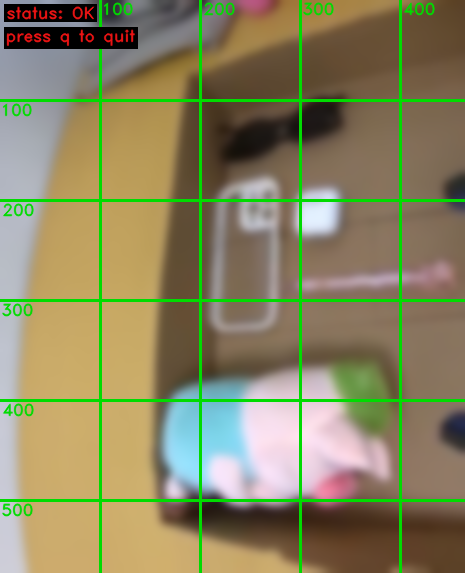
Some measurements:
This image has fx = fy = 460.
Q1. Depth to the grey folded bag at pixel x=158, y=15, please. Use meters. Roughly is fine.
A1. 0.50

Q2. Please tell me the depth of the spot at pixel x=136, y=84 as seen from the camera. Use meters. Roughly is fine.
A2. 0.52

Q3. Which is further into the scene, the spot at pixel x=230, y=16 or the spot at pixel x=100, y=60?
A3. spot at pixel x=100, y=60

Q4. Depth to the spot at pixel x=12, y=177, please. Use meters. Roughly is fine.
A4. 0.60

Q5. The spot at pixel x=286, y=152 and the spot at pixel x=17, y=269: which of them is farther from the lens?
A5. spot at pixel x=17, y=269

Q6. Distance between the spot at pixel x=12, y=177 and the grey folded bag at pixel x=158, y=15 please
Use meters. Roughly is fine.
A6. 0.30

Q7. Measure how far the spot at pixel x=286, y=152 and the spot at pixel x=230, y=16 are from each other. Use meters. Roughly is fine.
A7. 0.20

